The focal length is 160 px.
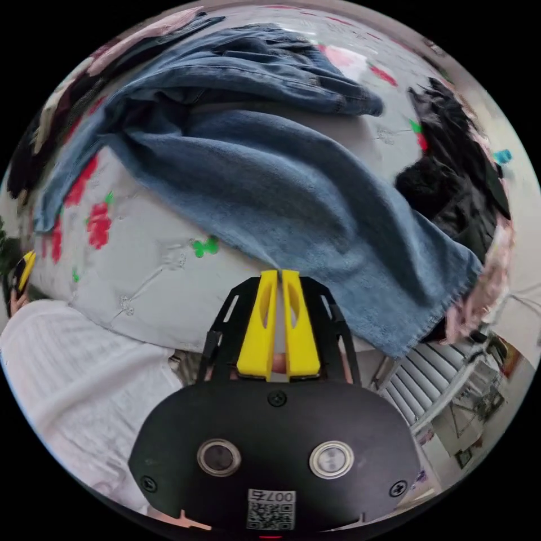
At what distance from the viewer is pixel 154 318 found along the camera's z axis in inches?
7.46

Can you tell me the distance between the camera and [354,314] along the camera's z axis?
0.19 m

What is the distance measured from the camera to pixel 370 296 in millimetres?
190

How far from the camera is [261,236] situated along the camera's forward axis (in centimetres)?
17.5

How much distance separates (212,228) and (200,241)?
0.078 feet

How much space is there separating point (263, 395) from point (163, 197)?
0.734ft

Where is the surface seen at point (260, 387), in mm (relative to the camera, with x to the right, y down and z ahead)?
(-4, 39, 47)

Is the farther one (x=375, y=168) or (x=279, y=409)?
(x=375, y=168)

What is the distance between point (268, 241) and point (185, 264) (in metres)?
0.11

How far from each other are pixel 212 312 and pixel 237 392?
6.29 inches

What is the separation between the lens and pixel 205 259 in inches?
7.11

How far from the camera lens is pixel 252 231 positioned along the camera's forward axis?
0.17m

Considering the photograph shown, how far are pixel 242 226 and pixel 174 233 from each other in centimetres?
8.8

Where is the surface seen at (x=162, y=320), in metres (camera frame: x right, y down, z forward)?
(-0.155, 0.064, 0.191)

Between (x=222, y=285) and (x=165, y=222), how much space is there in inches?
4.38

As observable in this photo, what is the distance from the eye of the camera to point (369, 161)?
16.0cm

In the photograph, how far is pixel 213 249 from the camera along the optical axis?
0.18 meters

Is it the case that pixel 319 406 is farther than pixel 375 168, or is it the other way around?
pixel 375 168

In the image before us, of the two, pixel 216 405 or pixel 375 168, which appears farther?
pixel 375 168

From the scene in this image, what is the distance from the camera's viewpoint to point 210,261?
18.1 cm

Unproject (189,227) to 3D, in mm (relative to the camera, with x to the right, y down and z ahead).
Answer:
(-99, -59, 172)
